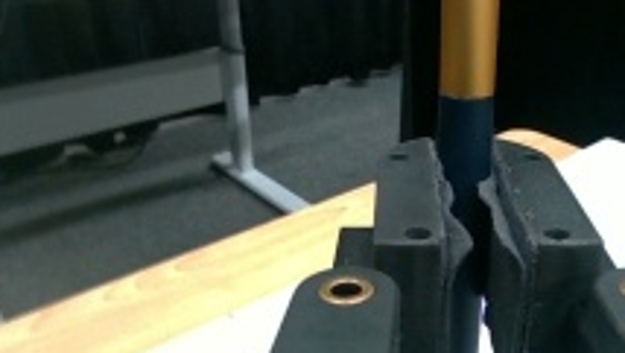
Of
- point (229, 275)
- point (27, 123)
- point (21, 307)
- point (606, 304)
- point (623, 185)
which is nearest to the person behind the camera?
point (606, 304)

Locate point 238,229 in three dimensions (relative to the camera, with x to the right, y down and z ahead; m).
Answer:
(-0.188, 0.140, 1.706)

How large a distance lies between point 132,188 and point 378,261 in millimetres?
1928

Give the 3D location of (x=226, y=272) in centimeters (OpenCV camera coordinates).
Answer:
(-5.5, 6.3, 42.5)

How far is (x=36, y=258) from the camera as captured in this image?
1.613 m

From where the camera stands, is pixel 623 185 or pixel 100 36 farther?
pixel 100 36

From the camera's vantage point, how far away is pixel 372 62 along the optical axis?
2.763 m

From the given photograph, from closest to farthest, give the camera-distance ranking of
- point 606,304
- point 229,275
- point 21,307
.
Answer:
point 606,304, point 229,275, point 21,307

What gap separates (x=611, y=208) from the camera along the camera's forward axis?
1.495 ft

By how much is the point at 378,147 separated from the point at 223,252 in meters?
1.776

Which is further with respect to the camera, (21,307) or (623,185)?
(21,307)

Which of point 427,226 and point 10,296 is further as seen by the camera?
point 10,296

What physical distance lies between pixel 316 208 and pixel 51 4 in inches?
55.73

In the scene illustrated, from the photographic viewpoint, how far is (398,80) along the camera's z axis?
2876mm

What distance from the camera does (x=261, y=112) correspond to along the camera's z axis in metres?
2.523

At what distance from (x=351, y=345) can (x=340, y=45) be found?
2622mm

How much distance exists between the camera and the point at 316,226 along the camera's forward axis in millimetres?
478

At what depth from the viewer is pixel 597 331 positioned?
2.80 inches

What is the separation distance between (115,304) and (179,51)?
1584 mm

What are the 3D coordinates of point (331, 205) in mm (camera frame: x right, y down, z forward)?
(16, 23, 507)

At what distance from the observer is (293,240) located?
459 millimetres

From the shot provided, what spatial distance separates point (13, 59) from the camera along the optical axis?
1.700 meters

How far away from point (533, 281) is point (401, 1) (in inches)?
108.64
